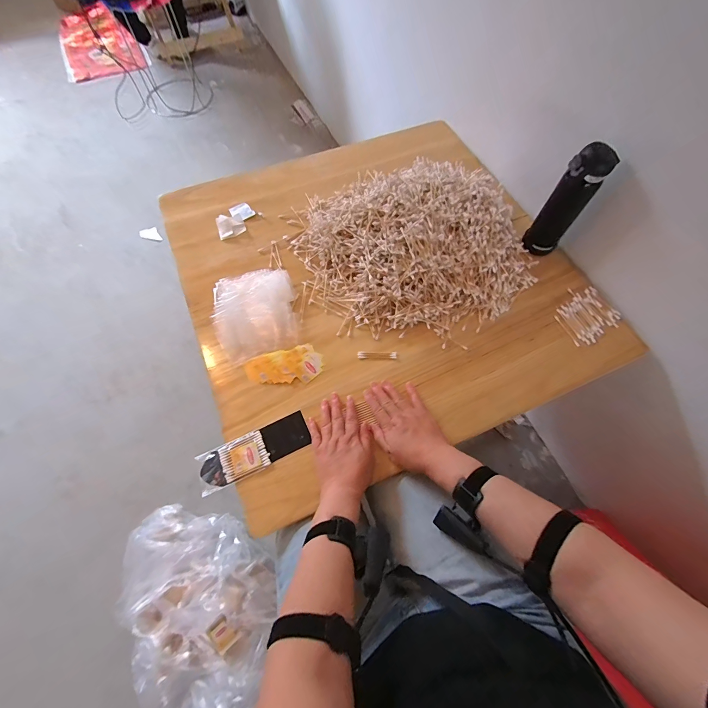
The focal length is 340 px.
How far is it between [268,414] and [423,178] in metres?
0.564

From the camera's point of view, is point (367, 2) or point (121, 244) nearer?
point (367, 2)

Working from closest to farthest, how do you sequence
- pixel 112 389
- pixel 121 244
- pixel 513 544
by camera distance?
pixel 513 544 < pixel 112 389 < pixel 121 244

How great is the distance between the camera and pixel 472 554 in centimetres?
44.1

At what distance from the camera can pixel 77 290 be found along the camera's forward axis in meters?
1.309

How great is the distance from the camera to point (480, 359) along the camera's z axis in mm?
627

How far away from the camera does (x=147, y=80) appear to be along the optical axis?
161.8 cm

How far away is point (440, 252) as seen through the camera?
63.1 cm

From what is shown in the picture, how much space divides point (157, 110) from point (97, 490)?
176.7 cm

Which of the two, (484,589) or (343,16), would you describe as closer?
(484,589)

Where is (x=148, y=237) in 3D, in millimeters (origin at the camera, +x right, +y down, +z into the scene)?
(-866, -490, 1416)

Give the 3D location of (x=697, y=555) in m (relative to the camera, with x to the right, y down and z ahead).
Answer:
(0.826, 0.484, 0.806)

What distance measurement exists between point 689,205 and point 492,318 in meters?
0.313

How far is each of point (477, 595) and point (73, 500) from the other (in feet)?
4.072

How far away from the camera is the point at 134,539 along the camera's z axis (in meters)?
0.886

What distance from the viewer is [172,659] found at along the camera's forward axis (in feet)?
2.572

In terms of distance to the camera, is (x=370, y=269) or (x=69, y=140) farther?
(x=69, y=140)

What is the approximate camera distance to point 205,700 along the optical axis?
0.675 m

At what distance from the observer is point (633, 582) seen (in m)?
0.304

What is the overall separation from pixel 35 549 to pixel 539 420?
1.579 m

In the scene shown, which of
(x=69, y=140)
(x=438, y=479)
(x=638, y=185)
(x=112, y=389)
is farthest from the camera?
(x=69, y=140)

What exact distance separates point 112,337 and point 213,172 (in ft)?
2.985

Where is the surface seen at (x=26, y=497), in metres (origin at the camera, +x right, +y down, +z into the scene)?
(-1.005, 0.440, 1.031)
